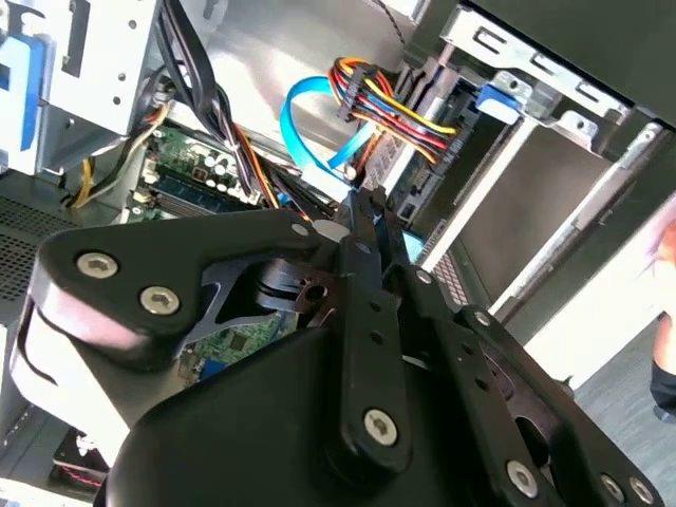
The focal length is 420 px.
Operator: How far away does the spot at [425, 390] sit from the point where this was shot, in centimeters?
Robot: 8.6 cm.
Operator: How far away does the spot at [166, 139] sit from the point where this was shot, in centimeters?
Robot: 32.2 cm.
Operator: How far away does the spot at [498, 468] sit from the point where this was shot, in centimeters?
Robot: 6.5 cm.
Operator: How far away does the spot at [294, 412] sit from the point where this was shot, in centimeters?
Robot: 6.8 cm.
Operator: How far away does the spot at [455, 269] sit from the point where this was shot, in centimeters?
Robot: 30.1 cm.
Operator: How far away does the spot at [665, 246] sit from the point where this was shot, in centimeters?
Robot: 37.2 cm.
